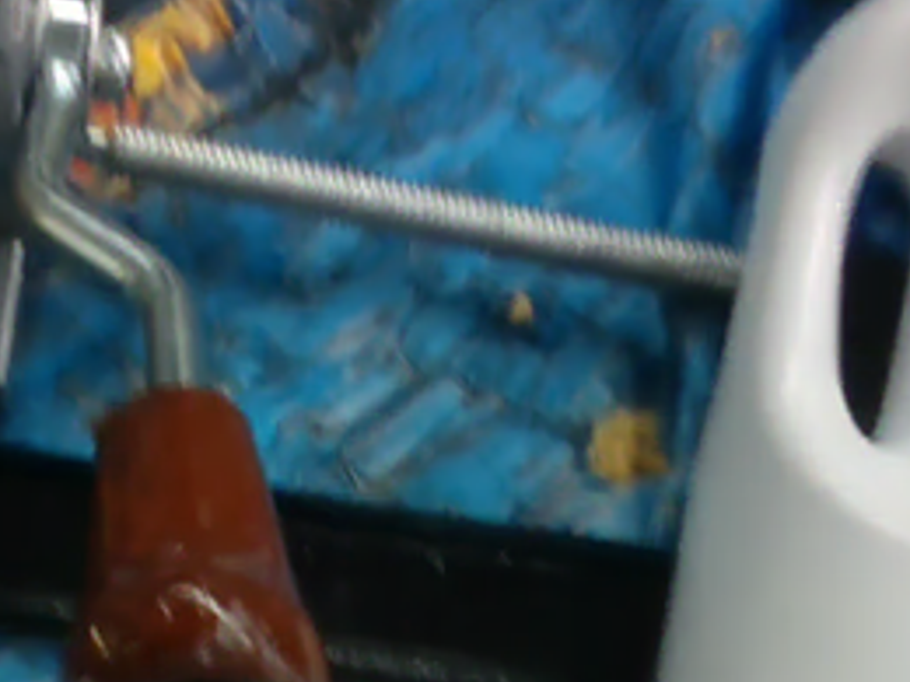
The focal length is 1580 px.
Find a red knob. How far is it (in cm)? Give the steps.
Pixel: (194, 655)
Edge pixels: (85, 592), (295, 592)
Span in pixels = 295 - 85 = 210 px
Actual span ≈ 3.1 cm
Distance from the camera = focal length * actual span / span in pixels = 1580 * 3.1 / 210 = 23.3 cm
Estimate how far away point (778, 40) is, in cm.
45.1
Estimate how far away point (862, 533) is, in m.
0.327
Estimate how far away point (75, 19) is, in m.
0.364
